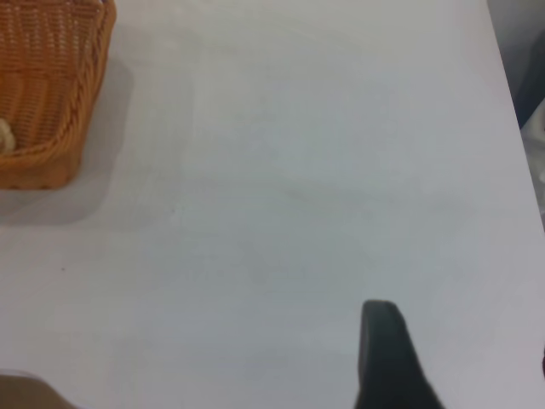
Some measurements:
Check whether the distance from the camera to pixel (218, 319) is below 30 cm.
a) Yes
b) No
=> b)
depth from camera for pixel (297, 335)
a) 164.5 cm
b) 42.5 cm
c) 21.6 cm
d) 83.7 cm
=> b)
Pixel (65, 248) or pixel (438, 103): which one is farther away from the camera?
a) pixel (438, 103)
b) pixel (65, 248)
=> a)
